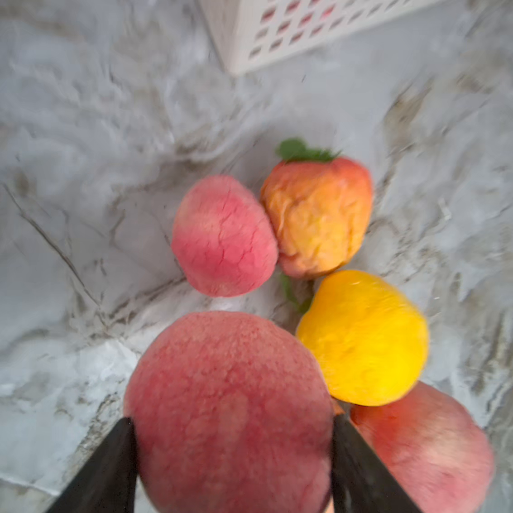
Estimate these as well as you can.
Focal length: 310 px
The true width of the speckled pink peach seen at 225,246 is 0.05 metres.
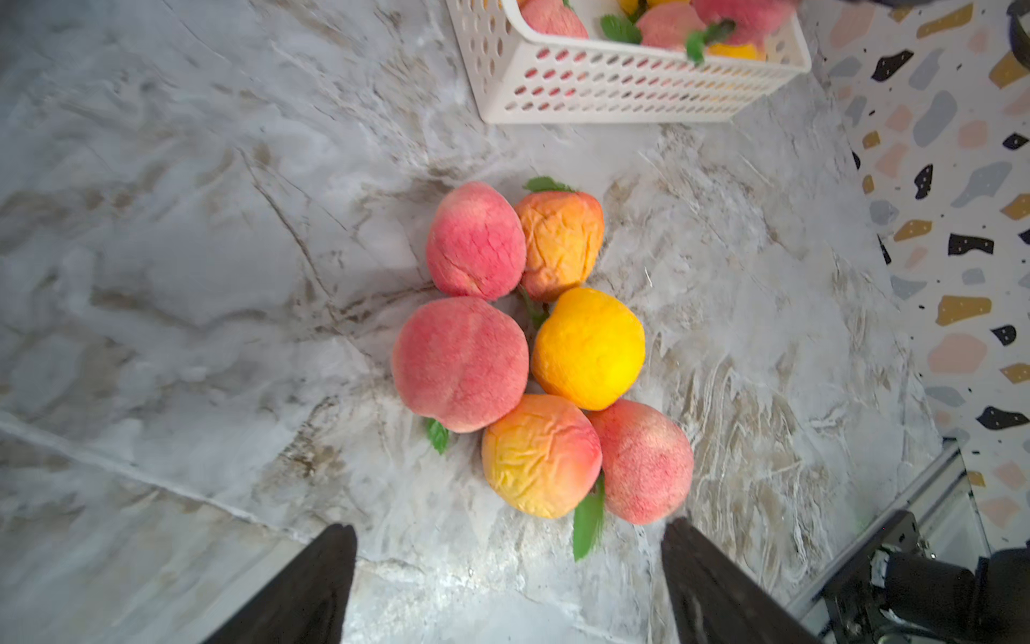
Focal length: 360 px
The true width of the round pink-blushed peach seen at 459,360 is 0.07 metres.
